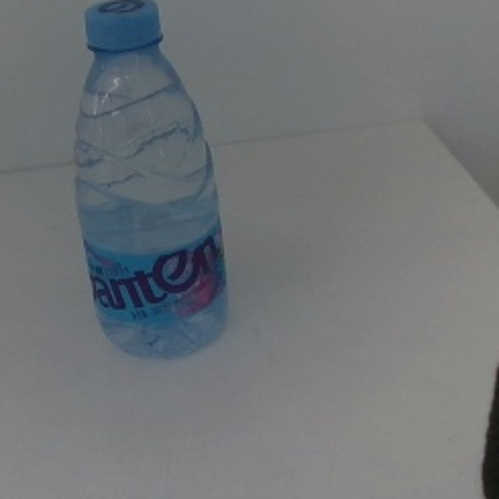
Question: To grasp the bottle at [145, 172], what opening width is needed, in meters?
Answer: 0.06 meters

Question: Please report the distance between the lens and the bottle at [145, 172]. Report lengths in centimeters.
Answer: 39 centimeters

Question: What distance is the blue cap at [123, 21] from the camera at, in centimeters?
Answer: 38 centimeters

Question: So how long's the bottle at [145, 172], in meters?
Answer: 0.17 meters

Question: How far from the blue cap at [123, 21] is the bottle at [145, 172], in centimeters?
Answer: 6 centimeters

